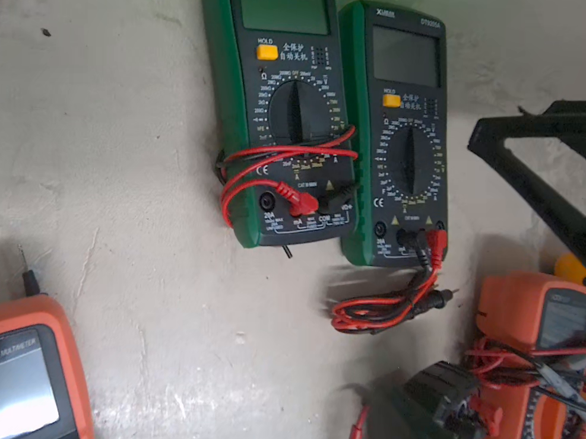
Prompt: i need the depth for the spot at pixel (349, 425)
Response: 0.304 m.

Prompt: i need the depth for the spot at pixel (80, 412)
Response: 0.160 m.

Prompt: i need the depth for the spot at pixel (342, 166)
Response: 0.254 m.

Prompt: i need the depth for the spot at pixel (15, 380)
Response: 0.144 m.

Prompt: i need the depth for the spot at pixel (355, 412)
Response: 0.306 m.

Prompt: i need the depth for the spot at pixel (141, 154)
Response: 0.213 m.

